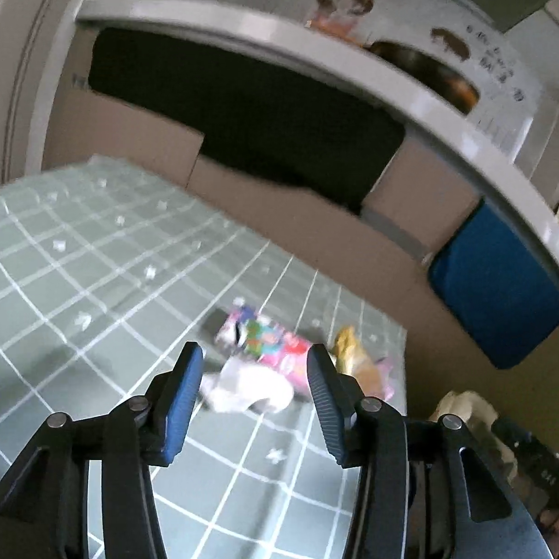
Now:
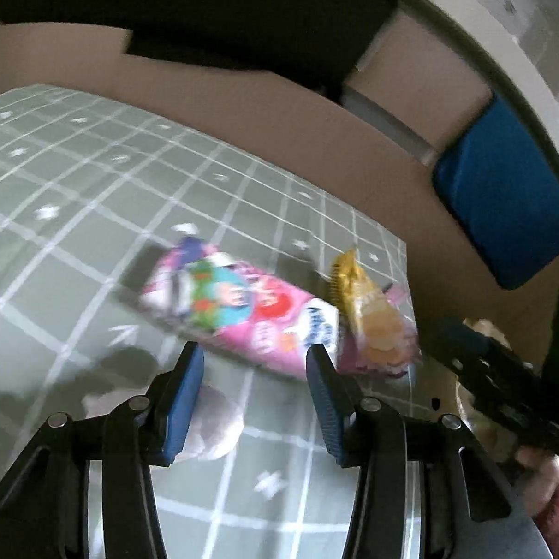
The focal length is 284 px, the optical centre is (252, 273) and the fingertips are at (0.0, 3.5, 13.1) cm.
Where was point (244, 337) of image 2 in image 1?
[275, 362]
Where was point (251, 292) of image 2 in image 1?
[282, 338]
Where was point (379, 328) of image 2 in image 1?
[365, 385]
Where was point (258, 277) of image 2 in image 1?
[287, 331]
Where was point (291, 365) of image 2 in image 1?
[300, 384]
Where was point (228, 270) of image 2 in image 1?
[268, 327]
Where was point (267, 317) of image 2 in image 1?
[291, 352]
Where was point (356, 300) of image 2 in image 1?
[347, 362]
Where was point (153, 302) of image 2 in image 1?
[224, 337]
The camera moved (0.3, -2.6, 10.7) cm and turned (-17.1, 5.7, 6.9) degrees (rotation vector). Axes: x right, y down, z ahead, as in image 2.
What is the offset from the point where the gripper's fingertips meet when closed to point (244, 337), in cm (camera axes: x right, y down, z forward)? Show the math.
Match in image 1: (275, 362)
Lens distortion: too large to triangulate
Estimated depth ~ 13.8 cm
Right of the camera = (x - centre x) * depth / focal length = (244 - 252) * 13.8 / 284 = -0.4 cm
Down from the camera = (y - centre y) * depth / focal length = (337 - 273) * 13.8 / 284 = 3.1 cm
From the fingertips = (right, down, depth) - fingertips = (-0.4, 3.1, 13.8) - (0.0, 3.5, 13.1) = (-0.4, -0.4, 0.7) cm
Between the fingers? maybe
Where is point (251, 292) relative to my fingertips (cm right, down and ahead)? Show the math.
Match in image 1: (282, 338)
Lens distortion: too large to triangulate
Estimated depth ~ 15.5 cm
Right of the camera = (x - centre x) * depth / focal length = (251 - 252) * 15.5 / 284 = -0.1 cm
Down from the camera = (y - centre y) * depth / focal length = (292 - 273) * 15.5 / 284 = 1.0 cm
From the fingertips = (right, down, depth) - fingertips = (-0.1, 1.0, 15.5) - (0.0, 3.5, 13.1) = (-0.1, -2.5, 2.4) cm
Between the fingers? no
